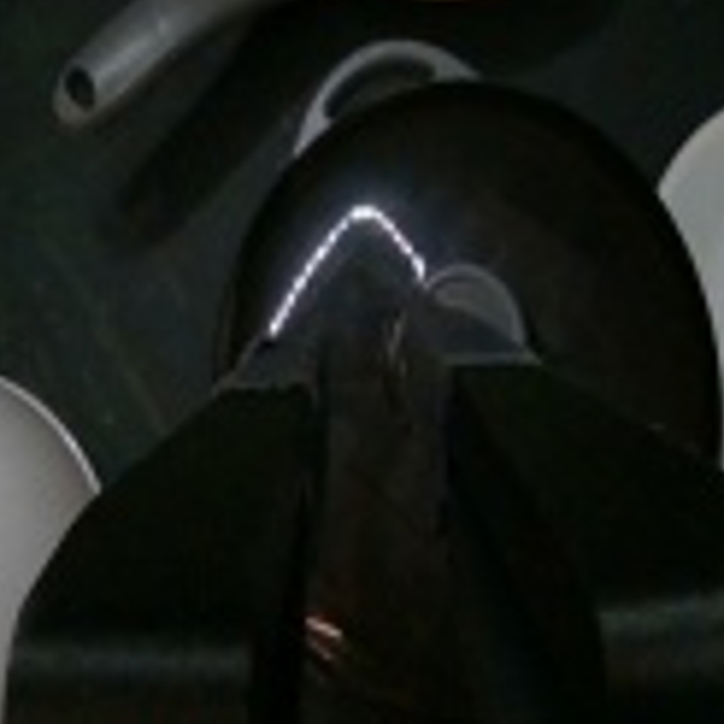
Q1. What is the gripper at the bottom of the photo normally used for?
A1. A gripper is normally used for grasping and holding objects.

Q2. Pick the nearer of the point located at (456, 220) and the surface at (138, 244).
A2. Looks like the point located at (456, 220).

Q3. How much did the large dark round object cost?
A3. The price of the large dark round object cannot be determined from the photo.

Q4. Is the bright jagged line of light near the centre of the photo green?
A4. No, it is white.

